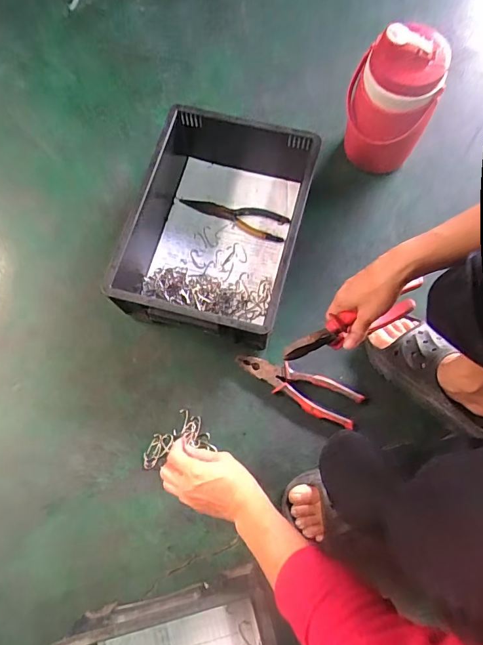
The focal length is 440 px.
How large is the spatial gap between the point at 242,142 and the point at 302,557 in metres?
0.610

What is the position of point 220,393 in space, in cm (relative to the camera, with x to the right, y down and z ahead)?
(-3.2, 11.1, 67.8)

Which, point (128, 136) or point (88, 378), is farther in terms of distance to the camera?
point (128, 136)

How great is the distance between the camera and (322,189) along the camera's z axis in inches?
31.19

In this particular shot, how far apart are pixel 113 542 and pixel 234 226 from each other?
52.6 cm

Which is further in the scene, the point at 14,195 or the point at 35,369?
the point at 14,195

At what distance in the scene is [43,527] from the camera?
617mm

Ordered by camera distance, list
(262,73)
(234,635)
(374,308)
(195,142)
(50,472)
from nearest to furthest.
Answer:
1. (374,308)
2. (234,635)
3. (50,472)
4. (195,142)
5. (262,73)

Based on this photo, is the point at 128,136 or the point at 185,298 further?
the point at 128,136

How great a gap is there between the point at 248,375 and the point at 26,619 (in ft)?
1.473

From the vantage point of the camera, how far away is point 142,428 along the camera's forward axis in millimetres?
665

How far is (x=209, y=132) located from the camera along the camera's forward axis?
2.363 feet

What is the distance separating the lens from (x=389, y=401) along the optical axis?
2.246 ft

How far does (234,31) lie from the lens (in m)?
0.937

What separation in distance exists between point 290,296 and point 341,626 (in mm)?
489

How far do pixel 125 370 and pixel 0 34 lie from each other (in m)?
0.746

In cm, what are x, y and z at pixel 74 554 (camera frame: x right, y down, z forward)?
(-23.2, 32.3, 60.4)

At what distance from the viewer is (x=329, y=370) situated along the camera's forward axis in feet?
2.231

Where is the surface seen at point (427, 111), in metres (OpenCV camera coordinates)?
(0.273, -0.308, 0.641)

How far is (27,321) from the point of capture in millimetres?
723

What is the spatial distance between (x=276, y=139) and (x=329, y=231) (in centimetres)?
18.1

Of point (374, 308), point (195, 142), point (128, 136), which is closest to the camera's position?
point (374, 308)

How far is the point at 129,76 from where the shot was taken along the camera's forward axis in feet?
3.067
